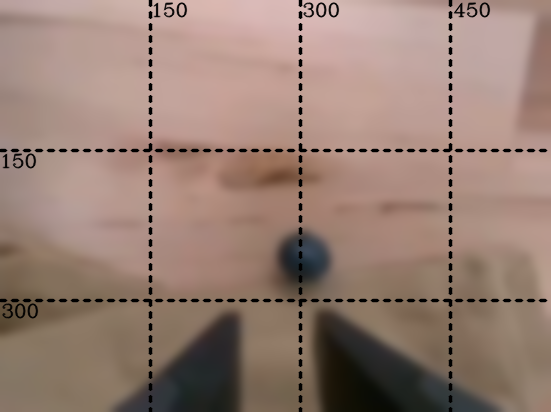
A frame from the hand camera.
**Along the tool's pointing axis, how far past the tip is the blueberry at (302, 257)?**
3.2 centimeters

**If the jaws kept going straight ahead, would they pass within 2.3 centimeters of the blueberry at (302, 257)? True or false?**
true

